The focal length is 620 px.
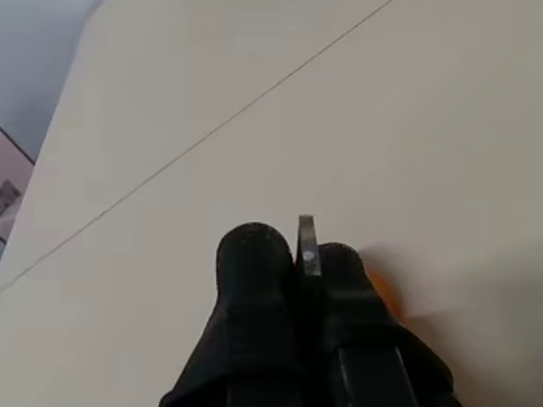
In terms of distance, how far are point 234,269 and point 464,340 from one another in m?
0.08

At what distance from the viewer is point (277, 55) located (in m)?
0.29

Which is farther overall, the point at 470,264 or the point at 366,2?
the point at 366,2

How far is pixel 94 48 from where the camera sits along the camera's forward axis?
682 millimetres

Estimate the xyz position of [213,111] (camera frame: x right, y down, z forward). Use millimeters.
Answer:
(-31, -49, 328)

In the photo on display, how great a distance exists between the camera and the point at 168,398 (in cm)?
6.5

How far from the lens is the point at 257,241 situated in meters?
0.10

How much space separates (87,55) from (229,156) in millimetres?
489

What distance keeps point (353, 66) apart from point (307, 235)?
14.6cm

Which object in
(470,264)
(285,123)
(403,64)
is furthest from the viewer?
(285,123)

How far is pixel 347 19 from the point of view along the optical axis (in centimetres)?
25.1

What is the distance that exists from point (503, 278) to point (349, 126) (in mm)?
92

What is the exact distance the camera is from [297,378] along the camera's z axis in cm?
6.4

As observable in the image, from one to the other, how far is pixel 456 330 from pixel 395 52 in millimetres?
107

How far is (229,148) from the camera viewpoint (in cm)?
29.1

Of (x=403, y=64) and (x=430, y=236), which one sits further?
(x=403, y=64)

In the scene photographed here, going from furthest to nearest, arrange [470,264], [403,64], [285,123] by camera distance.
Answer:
[285,123] > [403,64] > [470,264]

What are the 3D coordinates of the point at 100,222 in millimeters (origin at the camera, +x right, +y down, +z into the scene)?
(-117, 13, 415)

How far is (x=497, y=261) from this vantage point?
5.65 inches

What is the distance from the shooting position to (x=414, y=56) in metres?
0.20

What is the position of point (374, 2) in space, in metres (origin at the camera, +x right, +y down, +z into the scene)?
(0.039, -0.076, 0.240)

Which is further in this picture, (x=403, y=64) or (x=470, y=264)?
(x=403, y=64)

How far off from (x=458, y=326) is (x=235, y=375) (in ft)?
0.31
